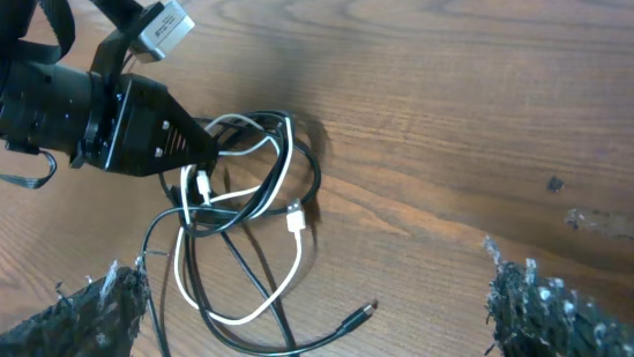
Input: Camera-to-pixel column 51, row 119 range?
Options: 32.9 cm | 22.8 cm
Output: 22.8 cm
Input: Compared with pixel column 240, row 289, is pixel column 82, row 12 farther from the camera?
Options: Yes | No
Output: Yes
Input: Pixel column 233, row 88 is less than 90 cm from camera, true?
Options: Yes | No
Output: Yes
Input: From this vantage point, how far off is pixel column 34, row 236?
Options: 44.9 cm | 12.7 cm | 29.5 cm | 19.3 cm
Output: 44.9 cm
